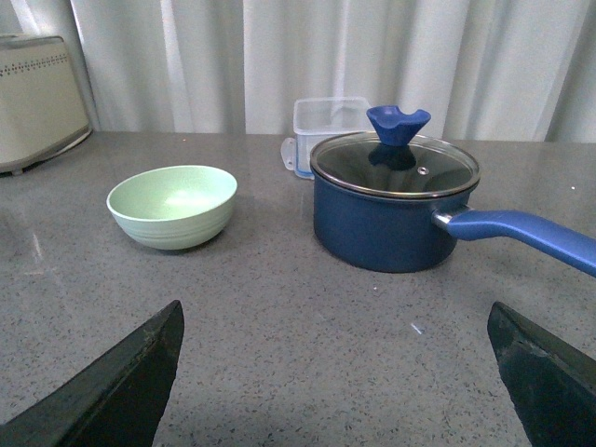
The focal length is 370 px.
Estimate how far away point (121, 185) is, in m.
0.407
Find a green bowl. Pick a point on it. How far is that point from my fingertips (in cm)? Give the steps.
Where the fingertips would meet: at (327, 311), depth ~ 10.0 cm
Green bowl: at (174, 207), depth ~ 45.4 cm
Forward = object depth - fingertip depth = 45.4 - 10.0 = 35.4 cm
Right of the fingertips ~ -16.0 cm
Down from the fingertips ~ -4.8 cm
Distance = sqrt(forward**2 + right**2 + down**2) = sqrt(35.4**2 + (-16.0)**2 + (-4.8)**2) = 39.1 cm
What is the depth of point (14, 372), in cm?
26.8
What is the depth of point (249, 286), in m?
0.351
